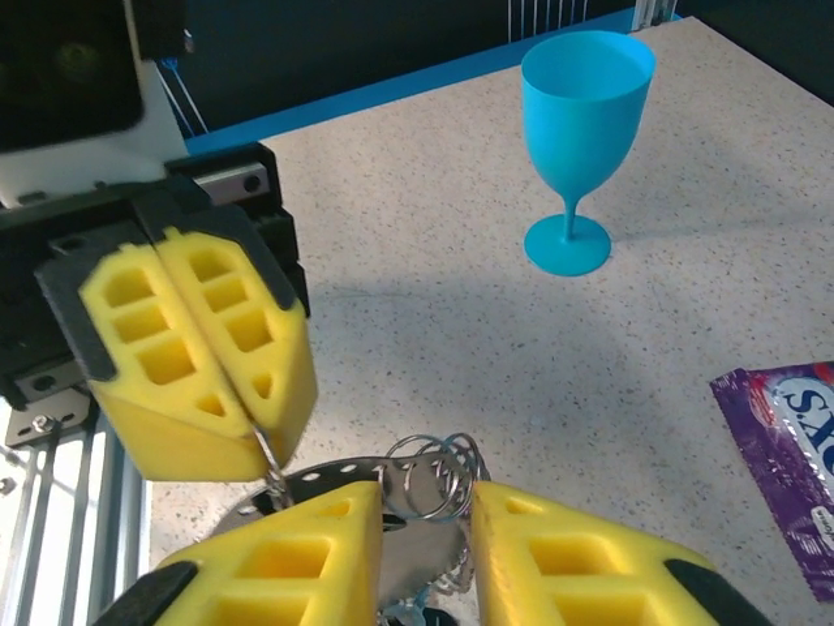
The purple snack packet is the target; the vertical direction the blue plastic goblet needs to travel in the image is down.
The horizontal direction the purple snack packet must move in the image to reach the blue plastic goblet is left.
